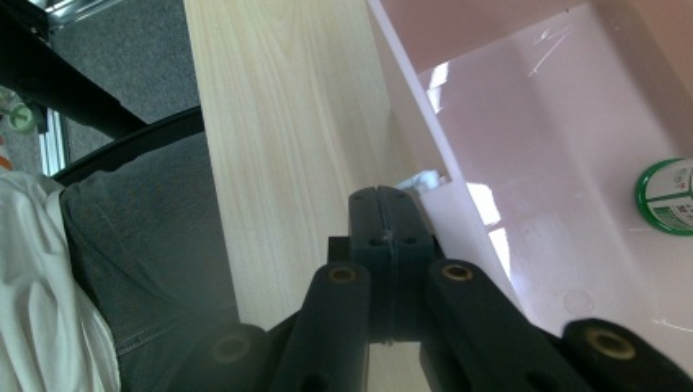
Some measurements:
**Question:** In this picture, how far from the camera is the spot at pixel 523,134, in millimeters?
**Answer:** ~202 mm

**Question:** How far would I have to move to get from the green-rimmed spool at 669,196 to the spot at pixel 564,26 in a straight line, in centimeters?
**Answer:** ~10.9 cm

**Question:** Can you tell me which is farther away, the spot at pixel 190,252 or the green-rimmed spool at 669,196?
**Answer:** The spot at pixel 190,252

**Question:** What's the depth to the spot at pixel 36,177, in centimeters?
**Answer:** ~35.2 cm

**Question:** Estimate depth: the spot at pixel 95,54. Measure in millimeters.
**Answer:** ~1106 mm

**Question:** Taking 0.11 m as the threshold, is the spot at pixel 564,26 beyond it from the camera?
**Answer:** Yes

